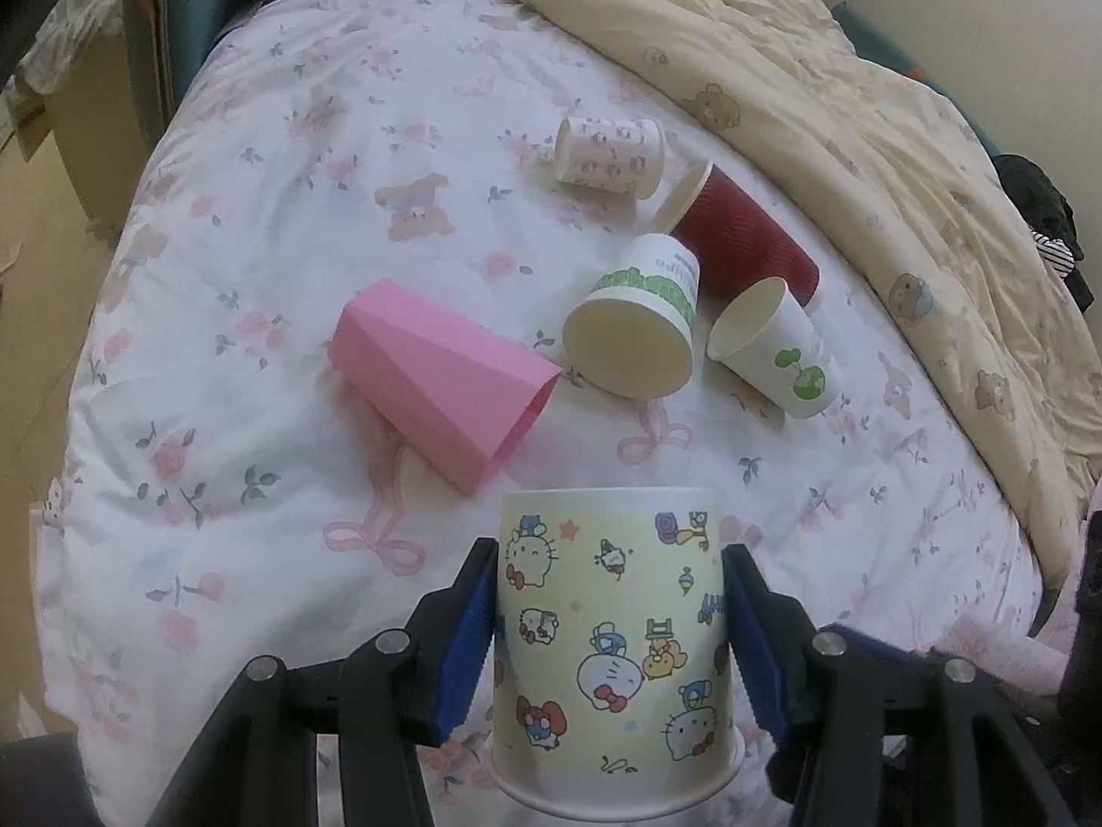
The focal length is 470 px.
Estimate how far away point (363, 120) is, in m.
0.265
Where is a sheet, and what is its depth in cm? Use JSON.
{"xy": [232, 510], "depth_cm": 16.3}
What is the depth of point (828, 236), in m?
0.428
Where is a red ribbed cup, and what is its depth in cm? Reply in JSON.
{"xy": [739, 245], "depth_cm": 29.0}
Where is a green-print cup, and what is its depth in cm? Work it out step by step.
Pixel: (629, 331)
Opposite edges: (595, 281), (692, 357)
Size in the image = √((692 - 595)² + (357 - 281)²) = 123 px
Actual size ≈ 6.3 cm
Depth = focal length × actual size / size in the image = 470 × 6.3 / 123 = 24.1 cm
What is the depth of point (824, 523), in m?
0.302
